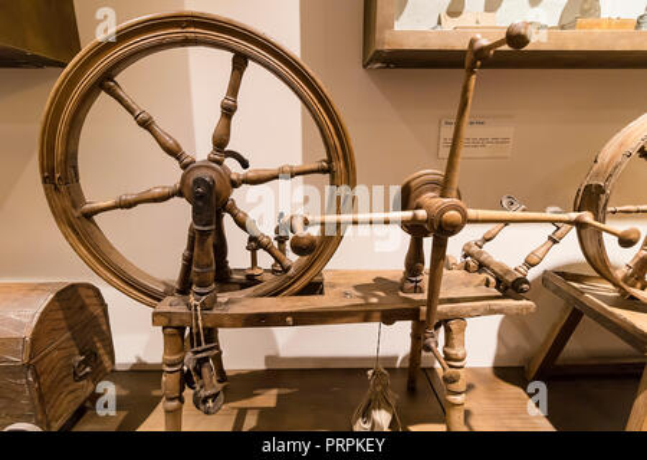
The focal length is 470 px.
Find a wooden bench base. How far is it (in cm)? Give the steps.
Location: (337, 311)
Endpoints: (164, 334), (532, 308)
Apparent size = √((532 - 164)² + (334 - 308)²) = 369 px
Actual size ≈ 58.0 cm
Distance from the camera = focal length × actual size / apparent size = 470 × 58.0 / 369 = 73.9 cm
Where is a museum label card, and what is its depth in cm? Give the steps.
Location: (479, 137)
Endpoints: (439, 138), (514, 135)
Apparent size = √((514 - 439)² + (138 - 135)²) = 75 px
Actual size ≈ 15.9 cm
Distance from the camera = focal length × actual size / apparent size = 470 × 15.9 / 75 = 99.6 cm
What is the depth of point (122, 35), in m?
0.678
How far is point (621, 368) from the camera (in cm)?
108.6
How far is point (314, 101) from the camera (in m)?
0.715
